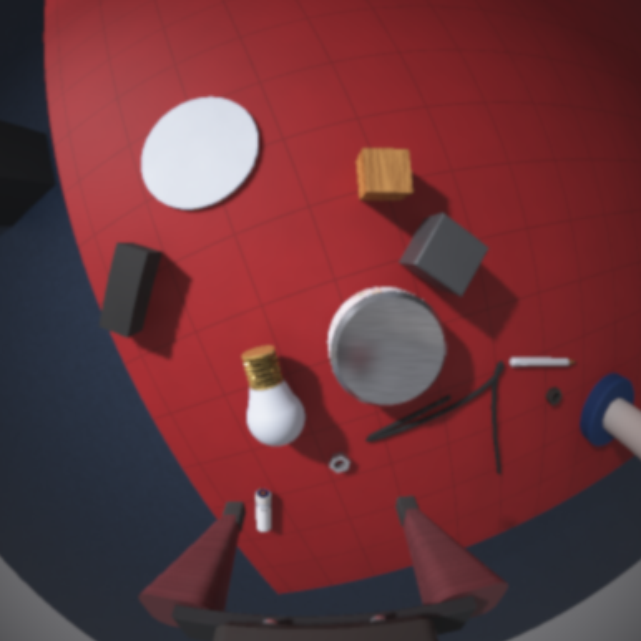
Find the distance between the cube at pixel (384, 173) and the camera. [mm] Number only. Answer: 193
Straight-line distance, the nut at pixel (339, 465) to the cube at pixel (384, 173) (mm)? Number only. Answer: 241
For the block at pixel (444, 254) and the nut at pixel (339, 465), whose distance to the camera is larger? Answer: nut
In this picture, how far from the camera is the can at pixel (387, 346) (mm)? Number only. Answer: 212
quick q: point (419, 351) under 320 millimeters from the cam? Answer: yes
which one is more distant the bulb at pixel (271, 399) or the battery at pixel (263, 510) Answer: battery
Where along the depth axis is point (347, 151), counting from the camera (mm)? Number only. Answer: 218
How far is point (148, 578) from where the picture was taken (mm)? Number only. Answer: 1436
